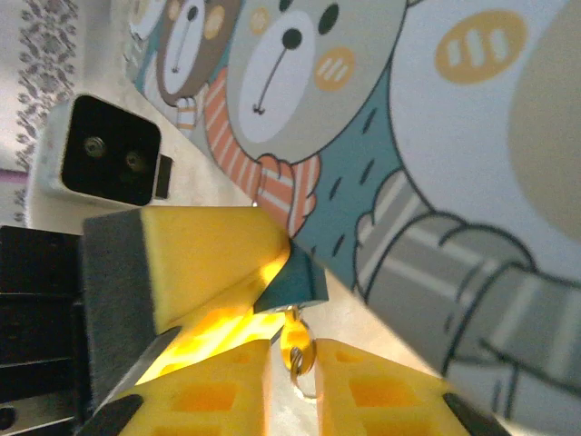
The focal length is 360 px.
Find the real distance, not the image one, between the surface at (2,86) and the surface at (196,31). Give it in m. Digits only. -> 0.588
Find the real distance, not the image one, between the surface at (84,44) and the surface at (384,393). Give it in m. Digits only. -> 0.690
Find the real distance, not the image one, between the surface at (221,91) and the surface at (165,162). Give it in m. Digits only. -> 0.095
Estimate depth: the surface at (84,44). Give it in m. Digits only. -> 0.571
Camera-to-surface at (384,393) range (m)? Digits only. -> 0.072
